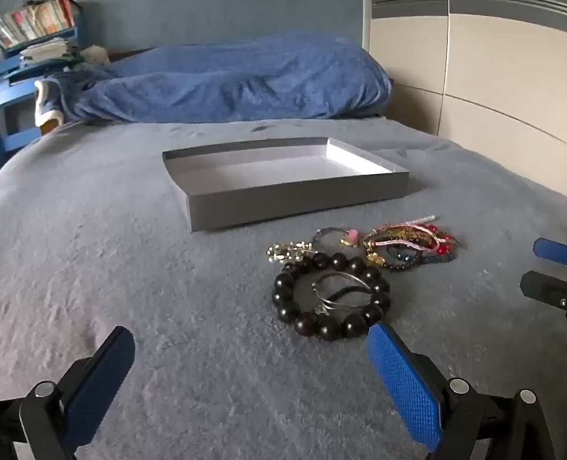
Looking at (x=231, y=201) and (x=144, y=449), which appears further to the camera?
(x=231, y=201)

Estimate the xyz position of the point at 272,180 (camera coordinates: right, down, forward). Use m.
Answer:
(-0.014, -0.067, 0.386)

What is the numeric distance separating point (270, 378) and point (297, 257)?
98 millimetres

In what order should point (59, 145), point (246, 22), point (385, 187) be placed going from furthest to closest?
point (246, 22), point (59, 145), point (385, 187)

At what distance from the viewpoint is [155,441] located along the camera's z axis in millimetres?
97

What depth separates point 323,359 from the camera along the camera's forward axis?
0.495ft

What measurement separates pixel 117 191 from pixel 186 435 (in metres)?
0.339

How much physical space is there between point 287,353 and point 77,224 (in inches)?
10.50

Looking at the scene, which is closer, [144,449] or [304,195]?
[144,449]

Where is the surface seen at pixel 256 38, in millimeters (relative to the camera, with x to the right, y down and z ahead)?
(-104, -937, 1183)

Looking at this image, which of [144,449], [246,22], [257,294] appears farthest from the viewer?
[246,22]

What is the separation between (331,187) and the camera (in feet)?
0.984

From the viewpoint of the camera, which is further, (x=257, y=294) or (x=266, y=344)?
(x=257, y=294)

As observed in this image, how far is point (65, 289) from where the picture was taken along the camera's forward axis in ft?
0.581

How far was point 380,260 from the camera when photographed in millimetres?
235

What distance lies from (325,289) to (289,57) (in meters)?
1.127

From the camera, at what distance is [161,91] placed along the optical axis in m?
0.881

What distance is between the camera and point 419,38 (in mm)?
1345

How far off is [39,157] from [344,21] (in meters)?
2.065

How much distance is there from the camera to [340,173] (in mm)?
434

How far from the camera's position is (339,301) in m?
0.195

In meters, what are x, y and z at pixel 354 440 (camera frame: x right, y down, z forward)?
(0.037, 0.097, 0.107)

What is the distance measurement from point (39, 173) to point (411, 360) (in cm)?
61.6
